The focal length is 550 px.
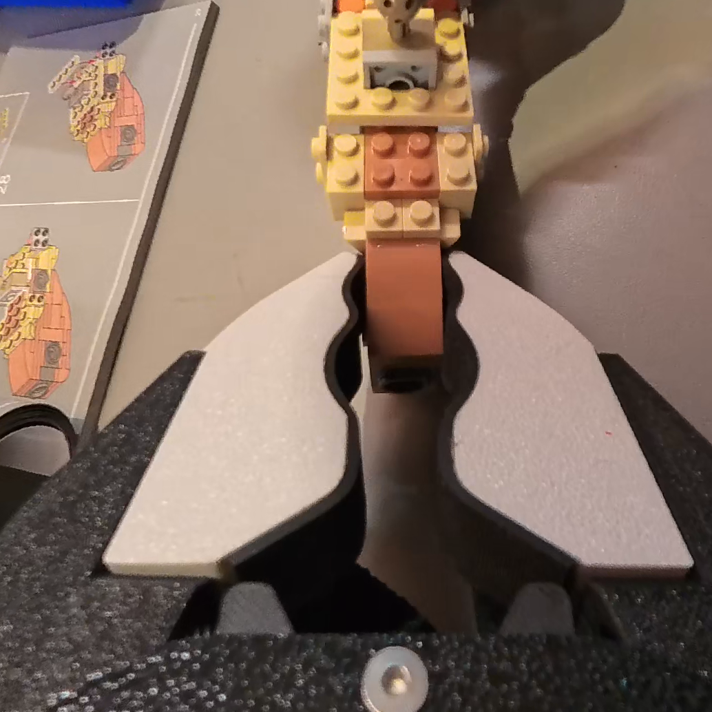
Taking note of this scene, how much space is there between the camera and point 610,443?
76mm

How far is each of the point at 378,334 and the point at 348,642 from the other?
69 mm

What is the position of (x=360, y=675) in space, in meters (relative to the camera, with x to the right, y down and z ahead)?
(0.001, 0.028, 0.053)

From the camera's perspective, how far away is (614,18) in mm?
153

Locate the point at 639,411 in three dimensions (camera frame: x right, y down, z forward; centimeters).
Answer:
(4.3, 0.8, 8.1)

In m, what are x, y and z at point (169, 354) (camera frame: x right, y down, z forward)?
(-0.062, -0.002, 0.195)

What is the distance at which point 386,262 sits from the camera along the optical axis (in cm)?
11.6

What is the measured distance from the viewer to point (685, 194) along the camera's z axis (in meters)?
0.134

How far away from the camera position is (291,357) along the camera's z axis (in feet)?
0.310

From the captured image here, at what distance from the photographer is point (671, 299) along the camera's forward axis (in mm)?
131

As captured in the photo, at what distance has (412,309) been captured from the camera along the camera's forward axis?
0.116 metres

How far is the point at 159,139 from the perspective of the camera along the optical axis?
219mm

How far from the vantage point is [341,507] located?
2.86 inches
